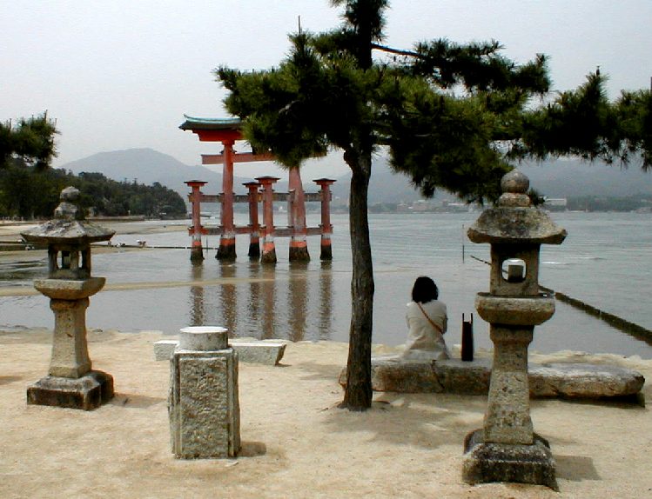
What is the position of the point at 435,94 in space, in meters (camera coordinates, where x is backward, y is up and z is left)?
(-5.26, 1.22, -0.86)

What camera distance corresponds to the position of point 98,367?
8.48 m

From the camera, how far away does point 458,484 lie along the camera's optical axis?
4445 mm

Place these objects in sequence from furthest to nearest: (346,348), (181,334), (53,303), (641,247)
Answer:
1. (641,247)
2. (346,348)
3. (53,303)
4. (181,334)

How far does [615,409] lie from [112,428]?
15.5ft

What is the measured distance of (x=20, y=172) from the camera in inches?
2525

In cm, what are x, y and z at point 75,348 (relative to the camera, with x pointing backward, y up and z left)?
(-646, -95, 242)

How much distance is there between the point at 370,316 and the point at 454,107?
2.23 meters

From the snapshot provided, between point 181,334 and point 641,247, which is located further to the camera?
point 641,247

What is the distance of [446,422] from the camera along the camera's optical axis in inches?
235

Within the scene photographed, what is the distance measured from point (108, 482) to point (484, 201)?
4.31 metres

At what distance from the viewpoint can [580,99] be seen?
19.9 ft

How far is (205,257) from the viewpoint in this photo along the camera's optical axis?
37.6m

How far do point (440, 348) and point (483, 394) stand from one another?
2.14 feet

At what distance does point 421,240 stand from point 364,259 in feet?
191

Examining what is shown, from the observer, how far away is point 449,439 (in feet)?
18.0

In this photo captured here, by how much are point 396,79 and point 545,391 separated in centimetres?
353

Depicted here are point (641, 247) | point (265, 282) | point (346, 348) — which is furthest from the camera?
point (641, 247)

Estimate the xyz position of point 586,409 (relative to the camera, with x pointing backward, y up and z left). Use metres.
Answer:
(-6.44, -1.54, -2.50)

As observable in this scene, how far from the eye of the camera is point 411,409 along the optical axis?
251 inches

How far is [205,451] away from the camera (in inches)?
195

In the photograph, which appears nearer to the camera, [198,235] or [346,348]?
[346,348]

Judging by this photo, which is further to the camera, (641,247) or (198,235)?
(641,247)
